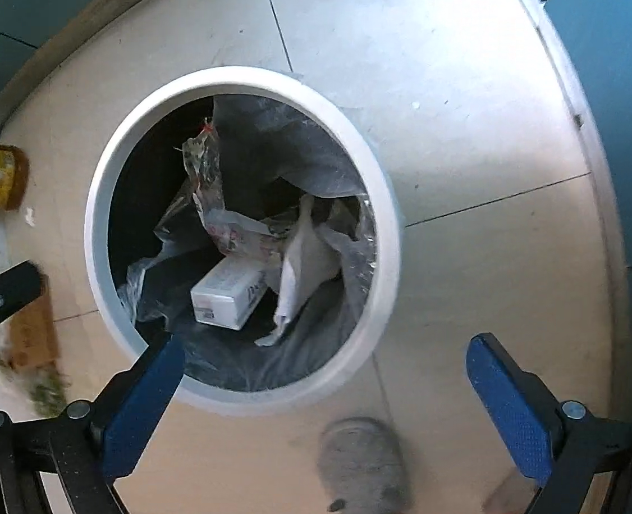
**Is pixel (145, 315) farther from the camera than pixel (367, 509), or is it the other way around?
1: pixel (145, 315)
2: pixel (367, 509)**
2

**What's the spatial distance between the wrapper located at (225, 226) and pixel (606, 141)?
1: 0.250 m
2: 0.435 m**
2

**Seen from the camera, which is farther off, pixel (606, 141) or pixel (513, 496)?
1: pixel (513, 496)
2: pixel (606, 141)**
1

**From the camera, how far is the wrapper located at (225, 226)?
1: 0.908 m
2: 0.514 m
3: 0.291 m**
3

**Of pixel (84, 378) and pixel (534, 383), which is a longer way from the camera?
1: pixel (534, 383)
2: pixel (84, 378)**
2

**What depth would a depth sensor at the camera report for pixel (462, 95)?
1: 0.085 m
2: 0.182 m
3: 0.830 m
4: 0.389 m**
4

